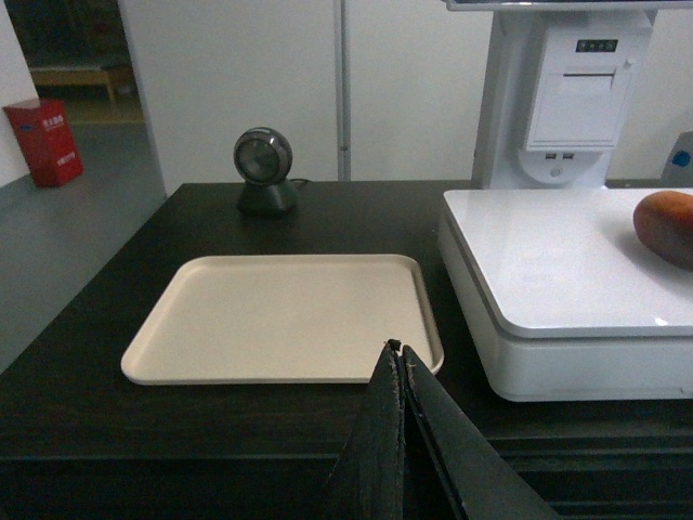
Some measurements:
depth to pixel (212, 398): 38.0 centimeters
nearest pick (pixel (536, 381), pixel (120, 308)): pixel (536, 381)
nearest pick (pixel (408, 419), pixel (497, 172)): pixel (408, 419)
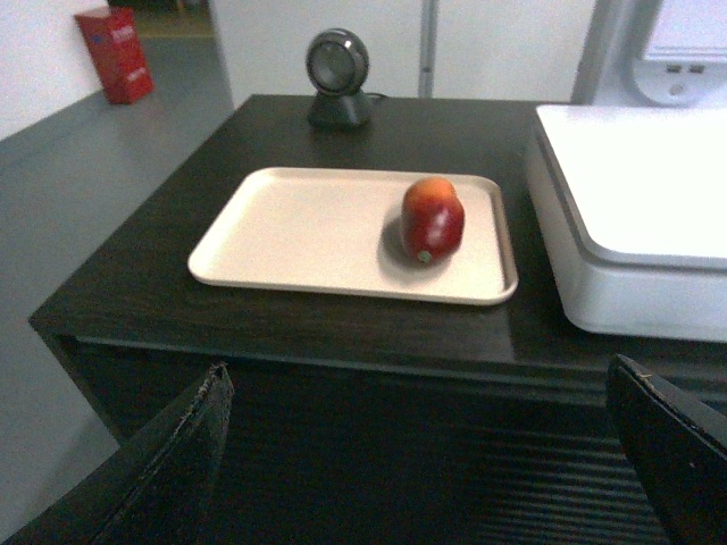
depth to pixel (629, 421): 9.1 centimeters
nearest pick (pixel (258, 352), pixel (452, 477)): pixel (258, 352)
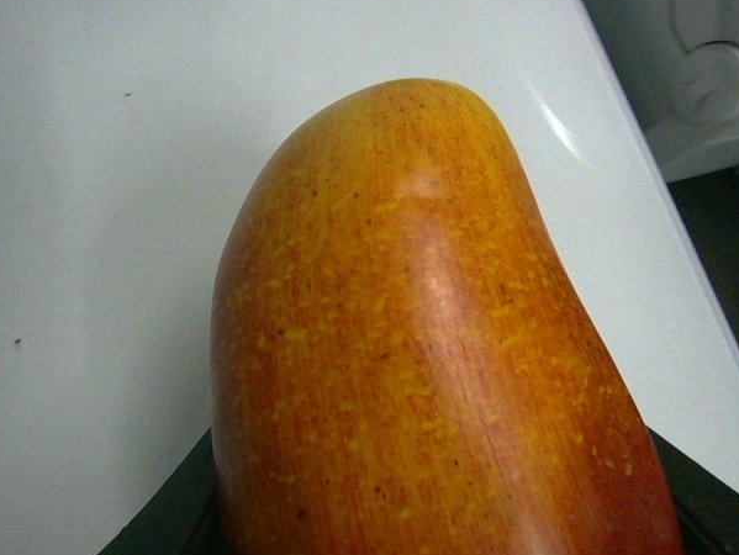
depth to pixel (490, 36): 18.1 centimeters
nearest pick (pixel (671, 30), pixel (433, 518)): pixel (433, 518)
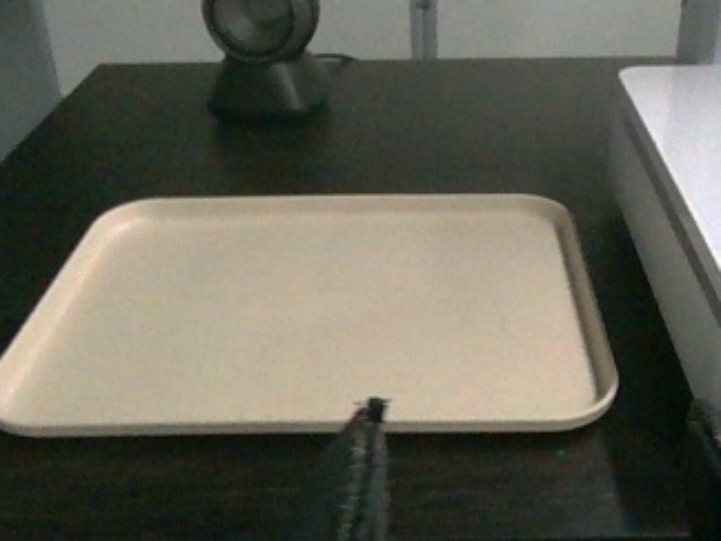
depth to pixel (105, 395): 45.1 centimeters
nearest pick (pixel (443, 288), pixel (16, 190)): pixel (443, 288)
